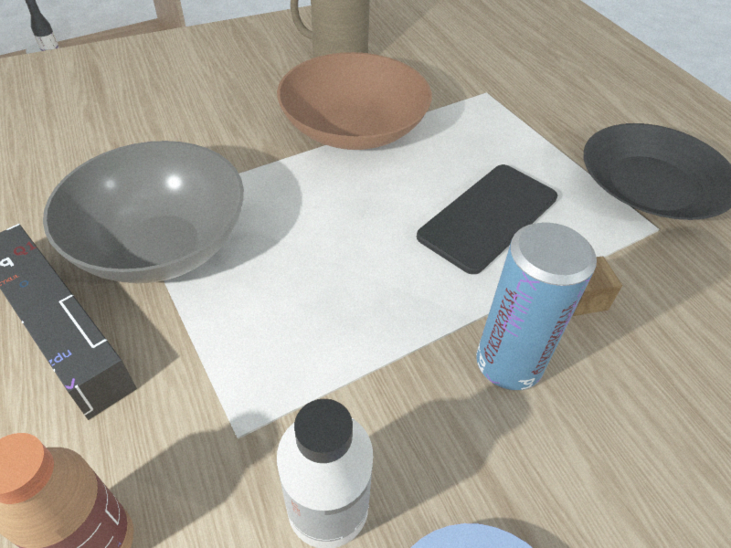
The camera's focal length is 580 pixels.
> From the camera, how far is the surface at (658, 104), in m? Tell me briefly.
0.714 metres or so.
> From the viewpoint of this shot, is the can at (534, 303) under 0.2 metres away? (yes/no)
No.
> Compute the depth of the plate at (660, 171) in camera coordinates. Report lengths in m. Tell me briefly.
Estimated at 0.618 metres.
